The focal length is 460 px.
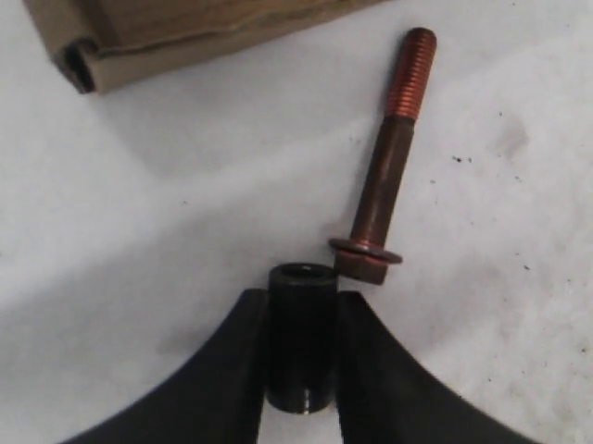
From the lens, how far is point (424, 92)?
0.14 metres

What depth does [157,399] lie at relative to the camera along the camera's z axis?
69 millimetres

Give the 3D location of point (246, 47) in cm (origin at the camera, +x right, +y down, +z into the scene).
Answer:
(-1.3, -3.9, 11.5)

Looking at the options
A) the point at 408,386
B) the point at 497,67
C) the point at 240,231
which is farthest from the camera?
the point at 497,67

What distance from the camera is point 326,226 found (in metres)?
0.13

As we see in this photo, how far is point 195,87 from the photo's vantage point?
0.371 ft

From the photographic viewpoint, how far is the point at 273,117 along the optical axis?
0.394 ft

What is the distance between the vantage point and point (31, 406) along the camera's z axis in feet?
0.35

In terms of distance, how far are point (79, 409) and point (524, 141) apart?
14.7cm

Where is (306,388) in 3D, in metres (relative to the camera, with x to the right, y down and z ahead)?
(0.002, 0.044, 0.108)

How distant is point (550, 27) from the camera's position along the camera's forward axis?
14.8 centimetres

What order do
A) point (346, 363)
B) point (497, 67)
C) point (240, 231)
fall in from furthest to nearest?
point (497, 67), point (240, 231), point (346, 363)

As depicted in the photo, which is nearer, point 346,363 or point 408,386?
point 408,386

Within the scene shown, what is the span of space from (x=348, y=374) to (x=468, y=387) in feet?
0.23

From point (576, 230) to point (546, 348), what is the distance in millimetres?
41

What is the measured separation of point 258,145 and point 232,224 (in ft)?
0.07

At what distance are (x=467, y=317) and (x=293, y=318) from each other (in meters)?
0.07

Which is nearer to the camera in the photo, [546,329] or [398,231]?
[398,231]

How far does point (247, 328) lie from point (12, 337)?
0.06m

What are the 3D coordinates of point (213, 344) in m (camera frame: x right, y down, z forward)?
(-0.016, 0.027, 0.087)

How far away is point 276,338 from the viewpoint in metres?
0.11

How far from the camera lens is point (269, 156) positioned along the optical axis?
0.395 ft

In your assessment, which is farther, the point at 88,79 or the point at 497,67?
the point at 497,67
